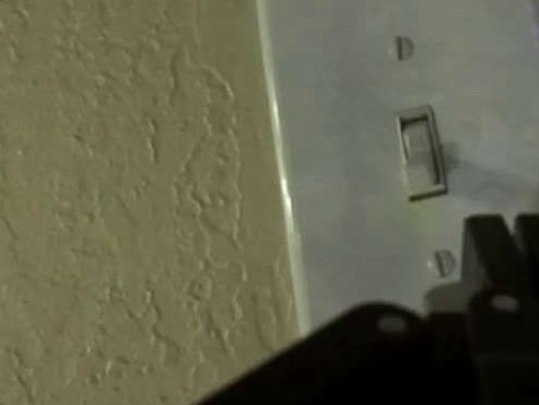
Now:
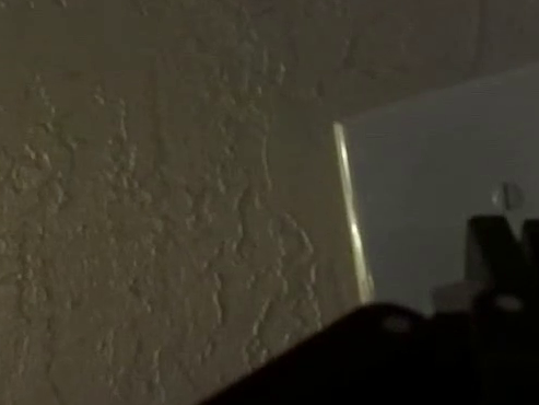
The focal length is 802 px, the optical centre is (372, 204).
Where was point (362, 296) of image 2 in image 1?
[276, 136]
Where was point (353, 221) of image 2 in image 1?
[269, 71]
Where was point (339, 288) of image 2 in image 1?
[256, 130]
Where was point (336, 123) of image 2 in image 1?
out of view
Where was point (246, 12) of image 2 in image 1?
out of view
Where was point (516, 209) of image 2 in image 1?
[409, 59]
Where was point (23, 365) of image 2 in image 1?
out of view
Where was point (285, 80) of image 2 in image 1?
out of view
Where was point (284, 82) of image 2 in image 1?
out of view
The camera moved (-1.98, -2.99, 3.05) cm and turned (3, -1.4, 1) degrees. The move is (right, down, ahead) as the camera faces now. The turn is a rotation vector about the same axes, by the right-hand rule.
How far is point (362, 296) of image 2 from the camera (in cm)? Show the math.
Match in image 1: (276, 136)
Lens distortion: small
Without the rotation = (276, 136) rotated by (-3, 1.4, -1) degrees = (295, 180)
Parallax in y = 180 - 296 = -116 px
Pixels from centre = 180 - 204 = -24 px
Depth = (focal length · move down - pixels from centre · move ahead) / parallax = (802 · (-2.99) - (-24) · 3.05) / (-116) = (-2397.98 - (-73.2)) / (-116) = -2324.78 / (-116) = 20.0 cm
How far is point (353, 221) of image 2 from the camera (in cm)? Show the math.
Match in image 1: (269, 71)
Lens distortion: small
Without the rotation = (269, 71) rotated by (-3, 1.4, -1) degrees = (288, 116)
Parallax in y = 116 - 221 = -105 px
Pixels from centre = 116 - 204 = -88 px
Depth = (focal length · move down - pixels from centre · move ahead) / parallax = (802 · (-2.99) - (-88) · 3.05) / (-105) = (-2397.98 - (-268.4)) / (-105) = -2129.58 / (-105) = 20.3 cm
